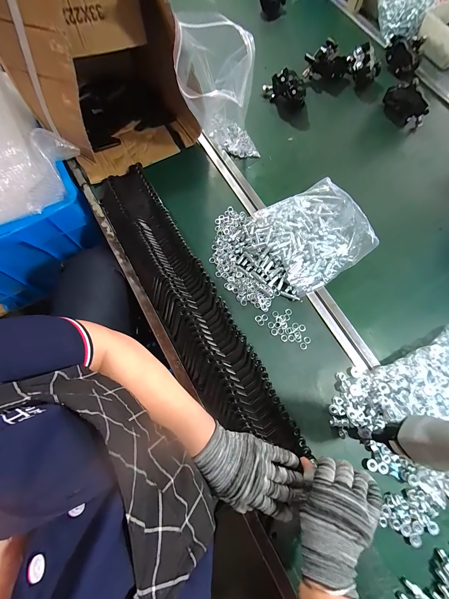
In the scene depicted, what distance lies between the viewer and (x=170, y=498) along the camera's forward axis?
0.228 metres

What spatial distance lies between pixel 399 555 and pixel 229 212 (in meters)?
0.638

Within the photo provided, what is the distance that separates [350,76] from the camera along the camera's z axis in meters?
0.704

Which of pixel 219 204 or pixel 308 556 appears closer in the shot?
pixel 308 556

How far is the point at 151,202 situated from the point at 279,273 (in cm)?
29.1

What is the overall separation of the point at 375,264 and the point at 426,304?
0.125 metres

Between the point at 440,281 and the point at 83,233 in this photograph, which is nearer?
the point at 440,281

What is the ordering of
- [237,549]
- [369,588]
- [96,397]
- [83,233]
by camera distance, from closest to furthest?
[96,397] < [369,588] < [83,233] < [237,549]

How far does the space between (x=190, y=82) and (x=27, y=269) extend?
1.770ft

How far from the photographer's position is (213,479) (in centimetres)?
34.4

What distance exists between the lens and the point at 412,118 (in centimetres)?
64.2

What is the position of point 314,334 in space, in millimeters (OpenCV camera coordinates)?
(167, 65, 468)

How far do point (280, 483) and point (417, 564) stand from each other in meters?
0.240

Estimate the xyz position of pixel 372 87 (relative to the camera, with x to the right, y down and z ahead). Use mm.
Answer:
(400, -572, 680)

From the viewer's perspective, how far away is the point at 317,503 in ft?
1.042

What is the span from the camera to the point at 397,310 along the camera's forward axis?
0.496m

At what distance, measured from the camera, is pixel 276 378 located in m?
0.452

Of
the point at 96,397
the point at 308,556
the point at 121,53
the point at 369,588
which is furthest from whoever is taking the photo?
the point at 121,53

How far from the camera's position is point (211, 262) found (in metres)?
0.508

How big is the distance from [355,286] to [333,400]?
221 mm

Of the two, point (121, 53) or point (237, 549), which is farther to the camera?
point (237, 549)

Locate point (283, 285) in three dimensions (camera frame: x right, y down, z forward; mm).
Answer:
(113, -28, 486)

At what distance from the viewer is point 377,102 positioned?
69.3cm
